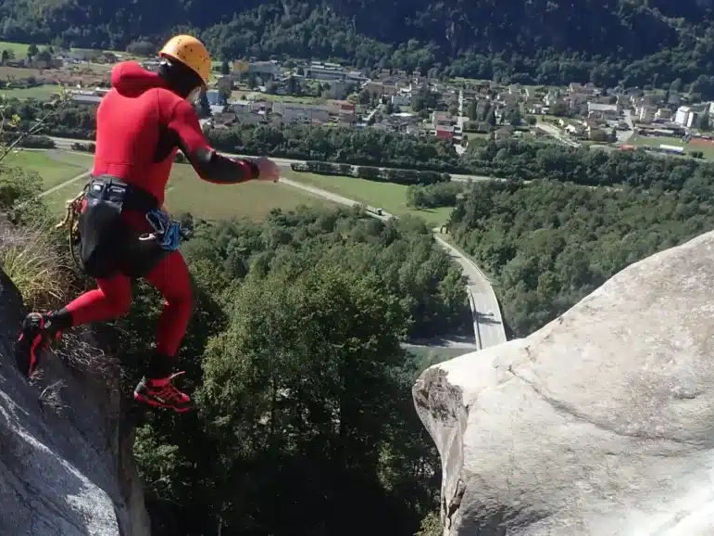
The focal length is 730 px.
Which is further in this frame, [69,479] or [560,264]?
[560,264]

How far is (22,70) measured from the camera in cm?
7558

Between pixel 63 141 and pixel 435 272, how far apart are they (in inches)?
1035

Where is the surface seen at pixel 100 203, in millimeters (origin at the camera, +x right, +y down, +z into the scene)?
(-1816, -456, 5185)

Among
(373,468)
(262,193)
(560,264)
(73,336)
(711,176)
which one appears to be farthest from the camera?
(711,176)

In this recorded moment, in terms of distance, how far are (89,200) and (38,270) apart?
9.03 ft

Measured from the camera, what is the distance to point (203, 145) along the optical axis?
5.06 metres

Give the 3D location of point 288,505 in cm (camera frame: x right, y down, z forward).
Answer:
(-136, 470, 1447)

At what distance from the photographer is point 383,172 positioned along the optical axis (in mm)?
72040

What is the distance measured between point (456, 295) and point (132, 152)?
115 ft

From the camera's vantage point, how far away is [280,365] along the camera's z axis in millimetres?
13413

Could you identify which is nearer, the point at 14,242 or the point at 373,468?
the point at 14,242

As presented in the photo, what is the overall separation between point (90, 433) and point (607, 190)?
65124mm

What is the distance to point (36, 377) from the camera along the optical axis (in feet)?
21.5

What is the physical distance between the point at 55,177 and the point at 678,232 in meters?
35.9

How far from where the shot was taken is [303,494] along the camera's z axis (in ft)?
48.1

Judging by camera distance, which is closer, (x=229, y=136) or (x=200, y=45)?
(x=200, y=45)

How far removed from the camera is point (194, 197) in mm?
49294

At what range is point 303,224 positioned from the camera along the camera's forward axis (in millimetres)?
51226

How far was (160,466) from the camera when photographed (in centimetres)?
1178

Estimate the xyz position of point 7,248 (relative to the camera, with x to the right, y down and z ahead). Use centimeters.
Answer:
(-362, -20, 760)

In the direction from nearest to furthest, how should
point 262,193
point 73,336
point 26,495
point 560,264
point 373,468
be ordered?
point 26,495
point 73,336
point 373,468
point 560,264
point 262,193

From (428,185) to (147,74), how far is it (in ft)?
211
